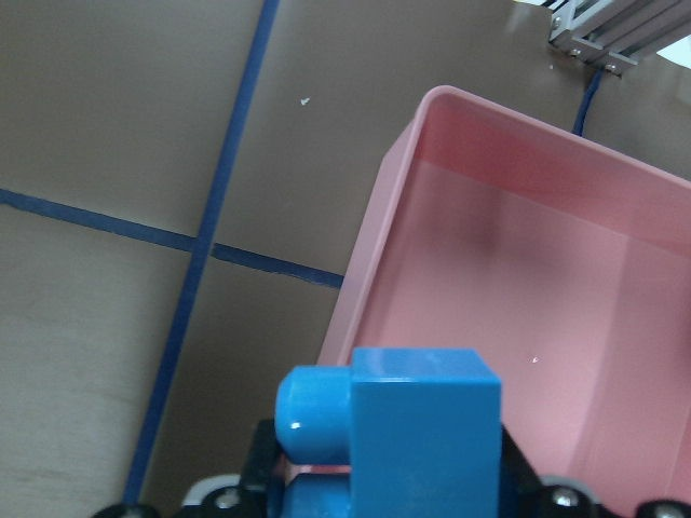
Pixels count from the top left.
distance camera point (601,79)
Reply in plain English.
Approximately 390 millimetres.
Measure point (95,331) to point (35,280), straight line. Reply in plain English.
About 49 millimetres.
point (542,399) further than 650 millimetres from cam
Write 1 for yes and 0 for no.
0
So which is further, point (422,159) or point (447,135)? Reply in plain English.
Point (422,159) is the more distant one.
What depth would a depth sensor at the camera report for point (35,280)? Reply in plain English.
About 316 millimetres.
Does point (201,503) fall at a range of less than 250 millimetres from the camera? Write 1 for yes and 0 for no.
1
